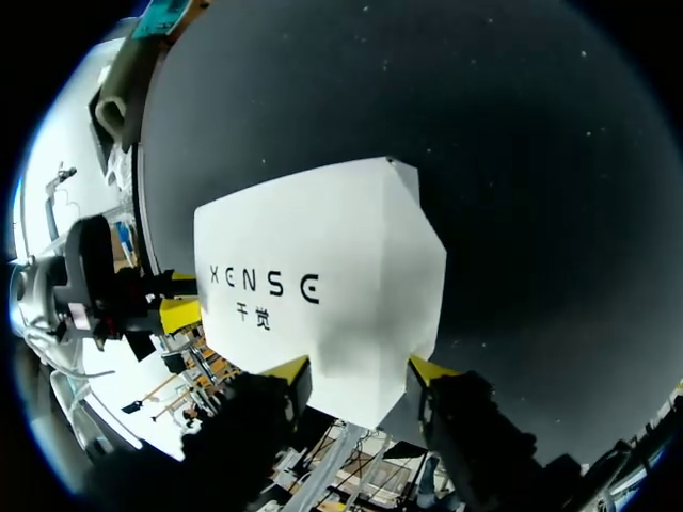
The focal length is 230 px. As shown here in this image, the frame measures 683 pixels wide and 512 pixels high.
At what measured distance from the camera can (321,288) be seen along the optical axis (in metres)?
0.110

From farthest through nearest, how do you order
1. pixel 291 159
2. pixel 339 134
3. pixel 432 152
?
pixel 291 159 → pixel 339 134 → pixel 432 152

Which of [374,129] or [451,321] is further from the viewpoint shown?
[451,321]

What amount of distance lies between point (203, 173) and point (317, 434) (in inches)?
58.50

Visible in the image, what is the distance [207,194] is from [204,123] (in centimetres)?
9.8

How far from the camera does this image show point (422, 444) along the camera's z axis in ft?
0.694

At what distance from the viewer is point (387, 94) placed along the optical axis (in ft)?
0.337

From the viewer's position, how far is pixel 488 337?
0.128 metres

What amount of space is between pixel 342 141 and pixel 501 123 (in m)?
0.099

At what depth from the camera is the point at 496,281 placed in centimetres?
11.4

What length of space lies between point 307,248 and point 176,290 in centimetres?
18.3

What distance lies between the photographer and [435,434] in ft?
0.197

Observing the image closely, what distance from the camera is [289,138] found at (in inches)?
5.65

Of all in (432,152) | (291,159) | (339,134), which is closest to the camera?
(432,152)

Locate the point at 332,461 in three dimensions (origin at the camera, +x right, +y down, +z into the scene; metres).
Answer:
(-0.096, 0.773, 0.669)

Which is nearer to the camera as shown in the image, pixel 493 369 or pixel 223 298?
pixel 493 369

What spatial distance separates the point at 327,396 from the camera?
0.124m

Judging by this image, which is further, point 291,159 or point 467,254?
point 291,159

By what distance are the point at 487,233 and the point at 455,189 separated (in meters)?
0.030

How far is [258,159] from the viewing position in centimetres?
16.4

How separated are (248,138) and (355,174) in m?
0.147

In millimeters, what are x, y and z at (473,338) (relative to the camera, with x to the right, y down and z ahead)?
(80, 45, 133)

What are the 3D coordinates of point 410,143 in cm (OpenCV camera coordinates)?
(3.1, -7.4, 11.0)
